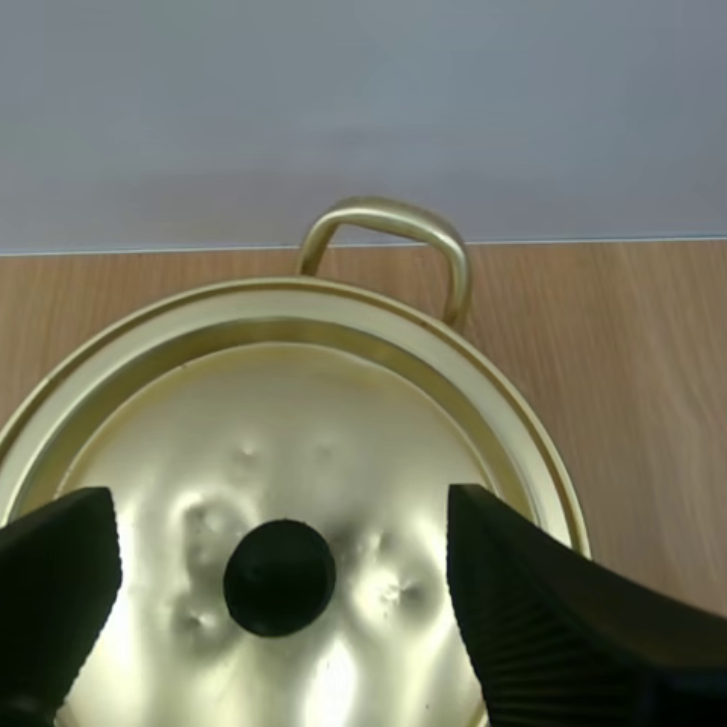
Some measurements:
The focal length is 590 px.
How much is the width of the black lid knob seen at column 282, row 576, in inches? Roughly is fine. The black lid knob seen at column 282, row 576: about 1 in.
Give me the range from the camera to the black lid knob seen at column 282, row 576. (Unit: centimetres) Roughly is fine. The black lid knob seen at column 282, row 576 sits about 15 cm away.
